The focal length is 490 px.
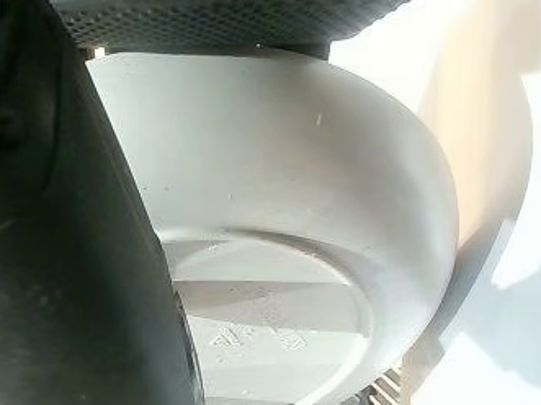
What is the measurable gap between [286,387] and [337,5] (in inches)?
4.05

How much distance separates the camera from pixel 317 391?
0.464 ft

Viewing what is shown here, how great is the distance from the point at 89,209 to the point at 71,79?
15 mm

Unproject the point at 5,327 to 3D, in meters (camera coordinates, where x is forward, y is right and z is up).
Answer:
(0.060, -0.035, -0.017)

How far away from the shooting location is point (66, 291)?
0.057 metres

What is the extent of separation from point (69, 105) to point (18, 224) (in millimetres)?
15

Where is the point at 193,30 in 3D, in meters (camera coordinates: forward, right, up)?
(0.080, -0.012, 0.027)

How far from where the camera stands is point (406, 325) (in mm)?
137

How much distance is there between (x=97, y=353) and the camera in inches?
2.56

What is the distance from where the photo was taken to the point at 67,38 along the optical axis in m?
0.058

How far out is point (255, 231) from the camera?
0.104 m

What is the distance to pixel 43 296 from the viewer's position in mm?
57

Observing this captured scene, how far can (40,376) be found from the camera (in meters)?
0.064

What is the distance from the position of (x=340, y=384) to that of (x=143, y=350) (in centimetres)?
8.5

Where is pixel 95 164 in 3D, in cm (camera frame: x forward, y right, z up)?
(5.7, -2.1, 0.5)

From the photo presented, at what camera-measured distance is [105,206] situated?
5.9 centimetres
